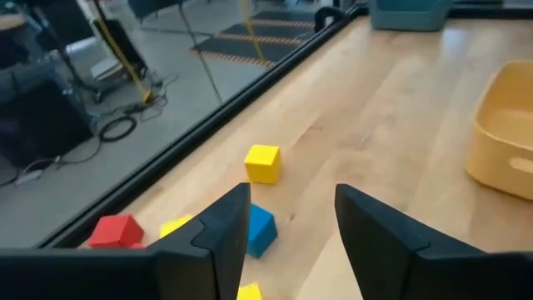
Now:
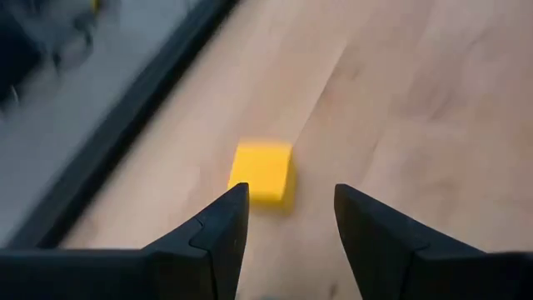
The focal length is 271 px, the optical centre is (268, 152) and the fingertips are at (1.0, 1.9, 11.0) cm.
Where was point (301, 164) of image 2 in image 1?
[286, 164]
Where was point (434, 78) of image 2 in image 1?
[360, 133]
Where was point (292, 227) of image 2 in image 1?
[276, 189]
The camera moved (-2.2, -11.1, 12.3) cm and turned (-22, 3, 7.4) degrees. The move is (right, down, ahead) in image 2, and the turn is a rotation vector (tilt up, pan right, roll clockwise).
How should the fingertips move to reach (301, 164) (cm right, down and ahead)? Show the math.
Match in image 1: (286, 164)
Lens distortion: small
Without the rotation = (286, 164) rotated by (22, -3, -7.4) degrees = (267, 55)
Parallax in y = 55 - 164 = -109 px
Pixels from centre = 55 - 152 = -97 px
Depth = (focal length · move down - pixels from centre · move ahead) / parallax = (271 · (-11.1) - (-97) · 12.3) / (-109) = (-3008.1 - (-1193.1)) / (-109) = -1815 / (-109) = 16.7 cm
Right of the camera = (x - centre x) · depth / focal length = (301 - 268) · 16.7 / 271 = 2.0 cm
Down from the camera = (y - centre y) · depth / focal length = (164 - 152) · 16.7 / 271 = 0.7 cm
From the fingertips = (right, down, depth) - fingertips = (2.0, 0.7, 16.7) - (1.0, 1.9, 11.0) = (1.0, -1.2, 5.7) cm
Between the fingers? no
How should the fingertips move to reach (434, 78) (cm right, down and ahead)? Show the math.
Match in image 1: (360, 133)
Lens distortion: small
Without the rotation = (360, 133) rotated by (22, -3, -7.4) degrees = (343, 9)
Parallax in x = 343 - 434 = -91 px
Pixels from centre = 343 - 268 = 75 px
Depth = (focal length · move right - pixels from centre · move ahead) / parallax = (271 · (-2.2) - 75 · 12.3) / (-91) = (-596.2 - 922.5) / (-91) = -1518.7 / (-91) = 16.7 cm
Right of the camera = (x - centre x) · depth / focal length = (434 - 268) · 16.7 / 271 = 10.2 cm
Down from the camera = (y - centre y) · depth / focal length = (78 - 152) · 16.7 / 271 = -4.6 cm
From the fingertips = (right, down, depth) - fingertips = (10.2, -4.6, 16.7) - (1.0, 1.9, 11.0) = (9.2, -6.5, 5.7) cm
Between the fingers? no
